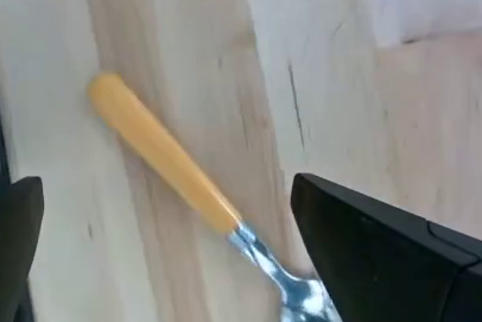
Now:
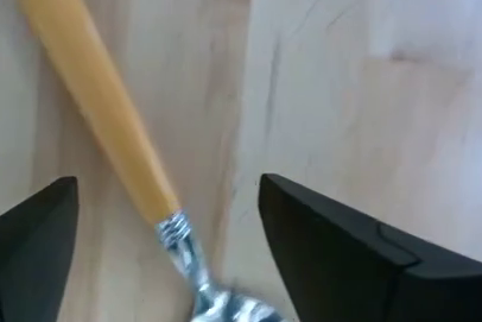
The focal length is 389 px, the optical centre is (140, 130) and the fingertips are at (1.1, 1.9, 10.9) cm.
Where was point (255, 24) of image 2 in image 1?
[266, 59]
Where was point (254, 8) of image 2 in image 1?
[261, 47]
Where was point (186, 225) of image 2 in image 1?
[252, 232]
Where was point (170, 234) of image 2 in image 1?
[242, 241]
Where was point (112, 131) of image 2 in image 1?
[177, 176]
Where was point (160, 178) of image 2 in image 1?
[223, 203]
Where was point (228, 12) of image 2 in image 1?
[240, 56]
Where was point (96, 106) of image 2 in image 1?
[162, 162]
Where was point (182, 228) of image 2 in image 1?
[249, 235]
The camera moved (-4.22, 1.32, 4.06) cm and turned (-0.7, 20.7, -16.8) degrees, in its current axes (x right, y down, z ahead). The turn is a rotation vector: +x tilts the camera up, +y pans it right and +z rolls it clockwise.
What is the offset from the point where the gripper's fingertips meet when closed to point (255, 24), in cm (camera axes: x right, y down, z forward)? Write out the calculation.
In image 1: (266, 59)
Lens distortion: small
Corrected for the turn = (266, 59) rotated by (0.7, -20.7, 16.8) degrees = (138, 76)
Parallax in x = 138 - 255 = -117 px
Pixels from centre = 138 - 140 = -2 px
Depth = (focal length × move right - pixels from centre × move ahead) / parallax = (389 × (-4.22) - (-2) × 4.06) / (-117) = (-1641.58 - (-8.12)) / (-117) = -1633.46 / (-117) = 14.0 cm
Right of the camera = (x - centre x) × depth / focal length = (255 - 140) × 14.0 / 389 = 4.1 cm
Down from the camera = (y - centre y) × depth / focal length = (24 - 130) × 14.0 / 389 = -3.8 cm
Offset = (right, down, depth) - fingertips = (4.1, -3.8, 14.0) - (1.1, 1.9, 10.9) = (3.0, -5.7, 3.1) cm
If I closed now, would that point be between the fingertips? no
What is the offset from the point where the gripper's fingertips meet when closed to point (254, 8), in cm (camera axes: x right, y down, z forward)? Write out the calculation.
In image 1: (261, 47)
Lens distortion: small
Corrected for the turn = (261, 47) rotated by (0.7, -20.7, 16.8) degrees = (137, 63)
Parallax in x = 137 - 254 = -117 px
Pixels from centre = 137 - 140 = -3 px
Depth = (focal length × move right - pixels from centre × move ahead) / parallax = (389 × (-4.22) - (-3) × 4.06) / (-117) = (-1641.58 - (-12.18)) / (-117) = -1629.4 / (-117) = 13.9 cm
Right of the camera = (x - centre x) × depth / focal length = (254 - 140) × 13.9 / 389 = 4.1 cm
Down from the camera = (y - centre y) × depth / focal length = (8 - 130) × 13.9 / 389 = -4.4 cm
Offset = (right, down, depth) - fingertips = (4.1, -4.4, 13.9) - (1.1, 1.9, 10.9) = (3.0, -6.3, 3.0) cm
If I closed now, would that point be between the fingertips? no
